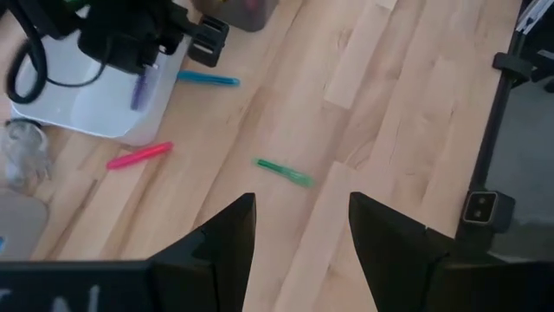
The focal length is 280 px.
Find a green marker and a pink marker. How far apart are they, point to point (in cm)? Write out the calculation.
Green marker: pixel (299, 178), depth ≈ 38.9 cm
Pink marker: pixel (147, 152), depth ≈ 37.7 cm
Gap across the image ≈ 20.8 cm
Depth gap = 38.9 - 37.7 = 1.2 cm
Distance = √(gap across the image² + depth gap²) = √(20.8² + 1.2²) = 20.8 cm
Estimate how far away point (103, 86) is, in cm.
39.4
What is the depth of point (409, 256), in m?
0.07
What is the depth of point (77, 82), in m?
0.39
